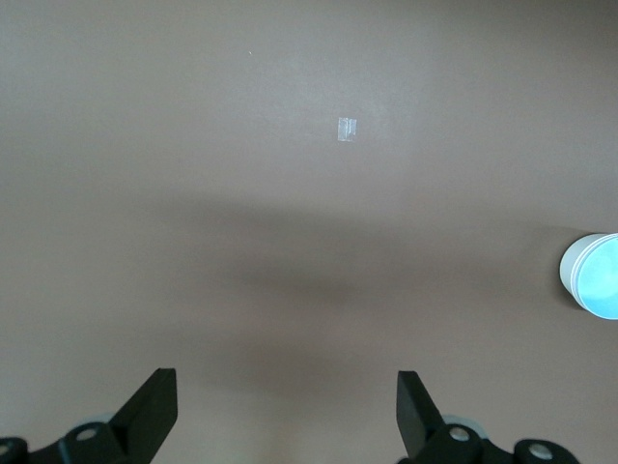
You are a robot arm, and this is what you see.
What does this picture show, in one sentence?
It shows a mostly empty grayish-beige surface with a white container, light blue inside, at the right edge and two black gripper fingers at the bottom.
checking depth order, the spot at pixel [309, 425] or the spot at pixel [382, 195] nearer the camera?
spot at pixel [382, 195]
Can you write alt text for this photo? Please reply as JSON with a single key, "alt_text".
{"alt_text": "Wrist-camera view of a plain grayish-beige surface, with two black gripper fingers at the bottom and a white cup-like container with a light-blue interior at the right edge."}
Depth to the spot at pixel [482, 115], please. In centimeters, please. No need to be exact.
51
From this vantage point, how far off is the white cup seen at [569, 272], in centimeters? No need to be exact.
52
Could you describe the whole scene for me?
A plain grayish-beige surface fills most of the view, with soft shadows across it and a small clear patch, possibly tape, in the upper middle. At the right edge is a white, cup-like container with a light-blue inside, partly cut off by the frame. Two black gripper fingers reach in from the bottom of the picture.
